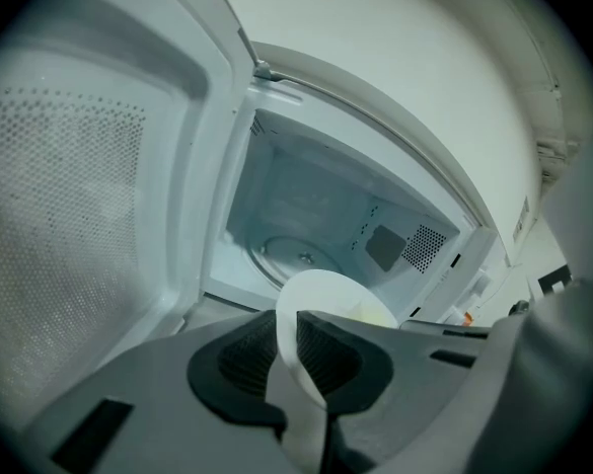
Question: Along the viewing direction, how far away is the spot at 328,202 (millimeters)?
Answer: 397 mm

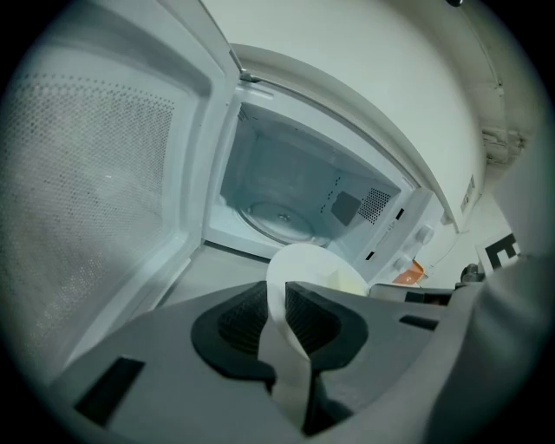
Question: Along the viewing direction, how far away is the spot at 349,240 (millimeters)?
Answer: 271 mm

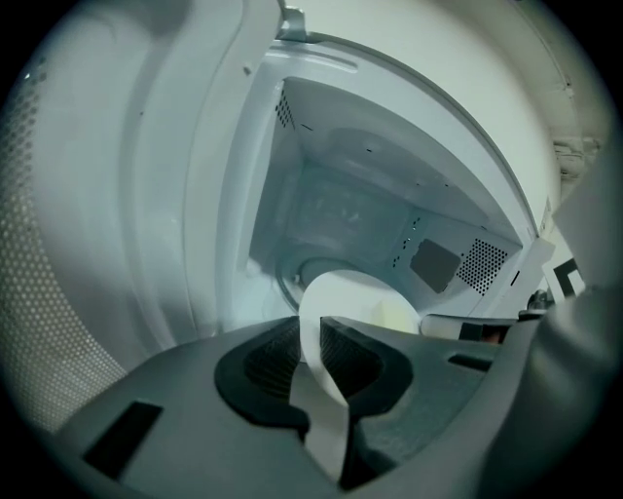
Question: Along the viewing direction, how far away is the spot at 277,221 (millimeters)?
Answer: 285 mm

